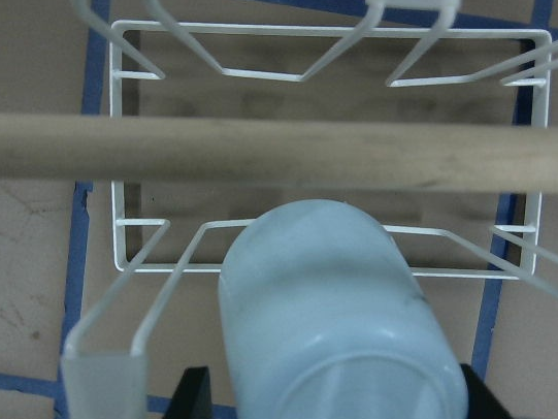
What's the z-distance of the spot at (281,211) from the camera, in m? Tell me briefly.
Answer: 0.178 metres from the camera.
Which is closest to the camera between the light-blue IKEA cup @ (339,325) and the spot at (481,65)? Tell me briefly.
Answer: I'd say the light-blue IKEA cup @ (339,325).
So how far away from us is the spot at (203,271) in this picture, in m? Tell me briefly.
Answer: Around 0.269 metres.
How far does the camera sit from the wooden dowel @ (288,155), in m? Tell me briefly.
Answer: It's 0.092 metres away.
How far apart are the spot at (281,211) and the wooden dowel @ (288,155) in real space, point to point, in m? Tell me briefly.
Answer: The distance is about 0.087 metres.
